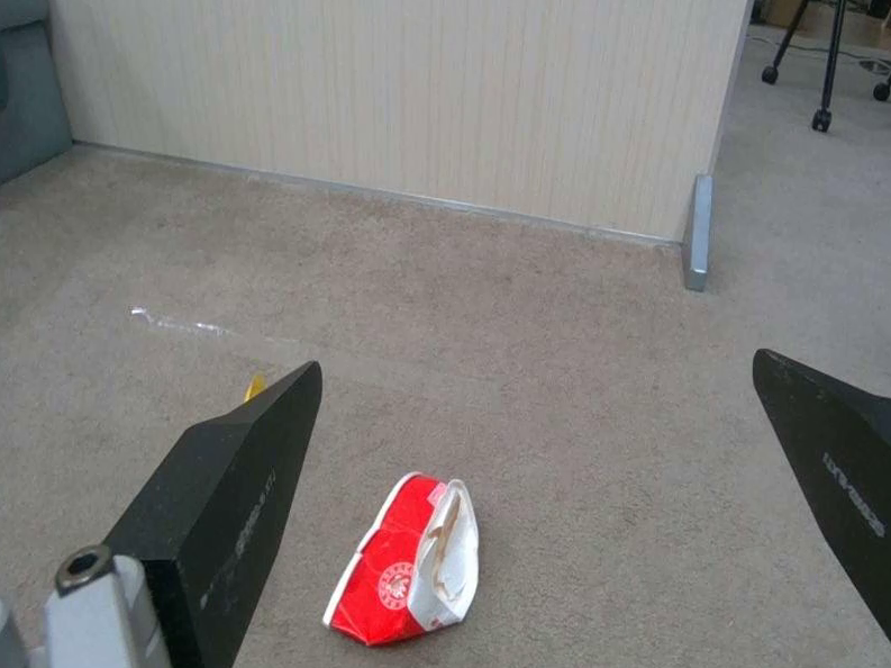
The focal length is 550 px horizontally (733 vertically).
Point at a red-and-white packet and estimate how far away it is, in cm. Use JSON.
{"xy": [408, 584], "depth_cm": 48.3}
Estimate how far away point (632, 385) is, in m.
0.756
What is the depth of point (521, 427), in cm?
67.3
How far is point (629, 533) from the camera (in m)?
0.581
